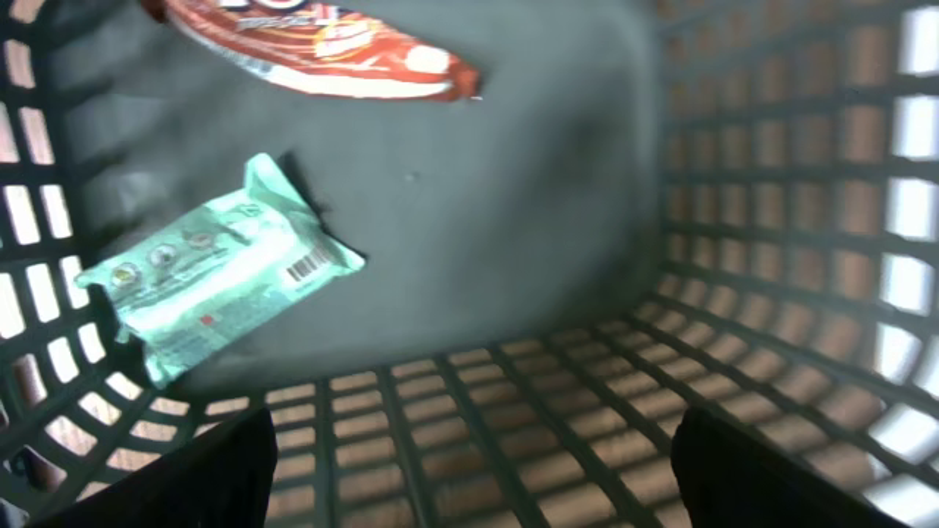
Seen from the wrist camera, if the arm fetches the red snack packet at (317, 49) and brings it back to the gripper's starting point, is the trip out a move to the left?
yes
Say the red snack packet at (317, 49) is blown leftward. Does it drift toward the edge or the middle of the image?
the edge
